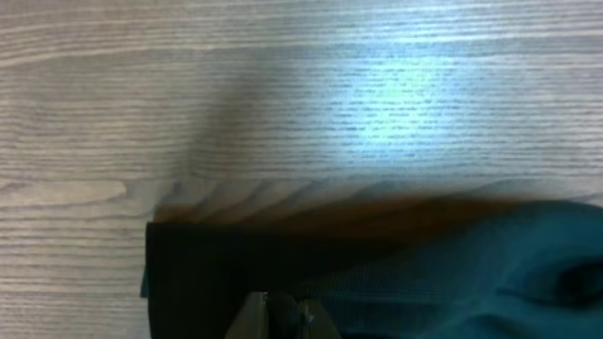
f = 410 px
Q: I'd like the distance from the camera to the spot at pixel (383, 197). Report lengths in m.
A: 0.284 meters
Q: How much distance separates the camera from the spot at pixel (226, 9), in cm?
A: 27.0 centimeters
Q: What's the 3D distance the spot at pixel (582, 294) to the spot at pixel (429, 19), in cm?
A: 21.2 centimeters
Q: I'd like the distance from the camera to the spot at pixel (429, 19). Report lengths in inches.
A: 10.6 inches
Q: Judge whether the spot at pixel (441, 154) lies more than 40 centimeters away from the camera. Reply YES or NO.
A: NO
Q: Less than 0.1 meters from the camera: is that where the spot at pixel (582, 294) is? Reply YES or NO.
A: NO
